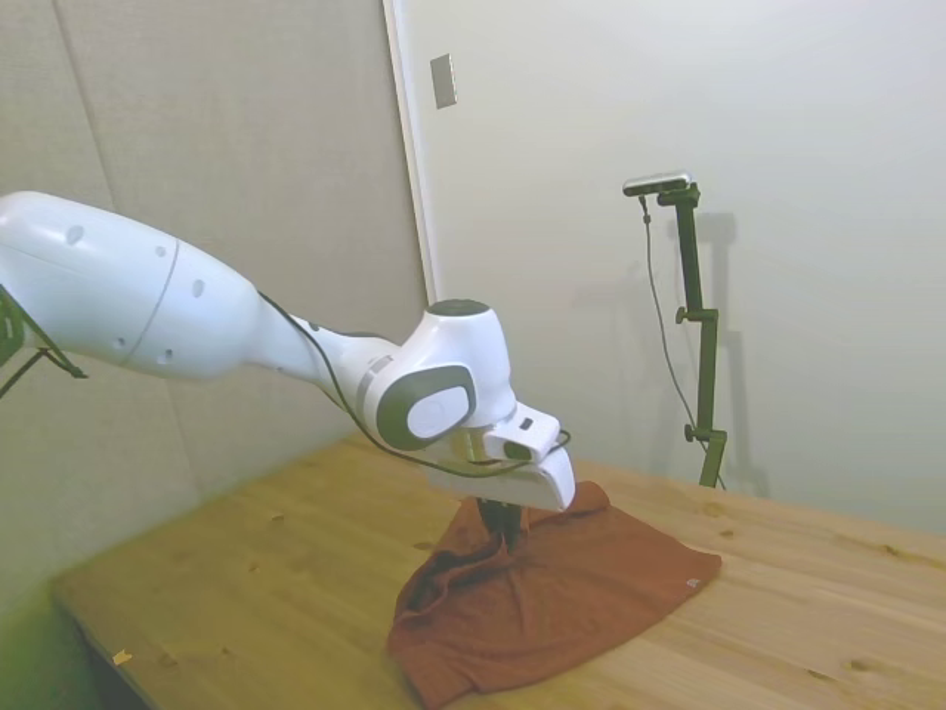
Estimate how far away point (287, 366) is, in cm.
61.5
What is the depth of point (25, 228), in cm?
38.3
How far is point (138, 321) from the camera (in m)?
0.420
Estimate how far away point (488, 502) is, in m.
0.737
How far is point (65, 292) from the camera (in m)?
0.394
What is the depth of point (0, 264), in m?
0.375
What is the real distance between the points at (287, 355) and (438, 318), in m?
0.162
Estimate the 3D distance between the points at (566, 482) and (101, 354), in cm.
46.9
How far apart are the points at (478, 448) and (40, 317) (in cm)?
41.9
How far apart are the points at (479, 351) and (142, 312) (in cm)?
31.2
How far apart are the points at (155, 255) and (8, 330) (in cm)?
10.5
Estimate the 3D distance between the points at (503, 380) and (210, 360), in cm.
30.1
